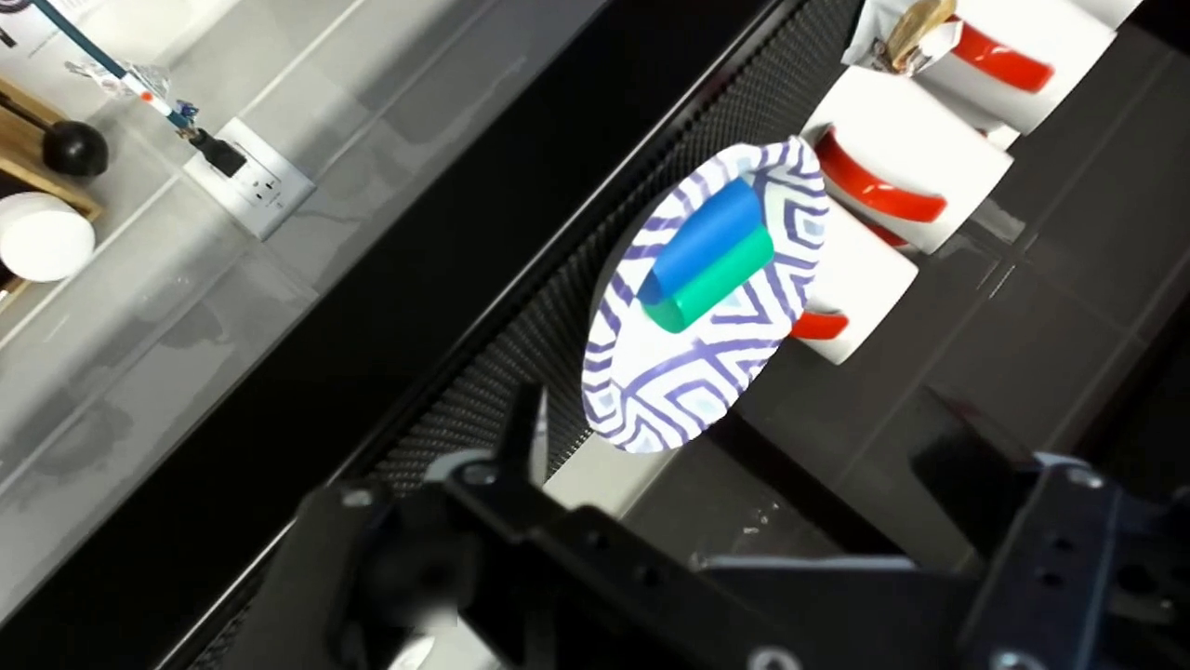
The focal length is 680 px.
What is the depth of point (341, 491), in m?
0.11
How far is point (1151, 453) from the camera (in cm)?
47.4
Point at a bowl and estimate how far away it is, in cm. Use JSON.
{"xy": [715, 367], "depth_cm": 34.3}
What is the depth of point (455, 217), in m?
0.23
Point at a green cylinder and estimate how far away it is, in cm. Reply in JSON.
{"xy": [715, 278], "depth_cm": 29.0}
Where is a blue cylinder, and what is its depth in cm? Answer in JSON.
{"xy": [701, 243], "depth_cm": 27.0}
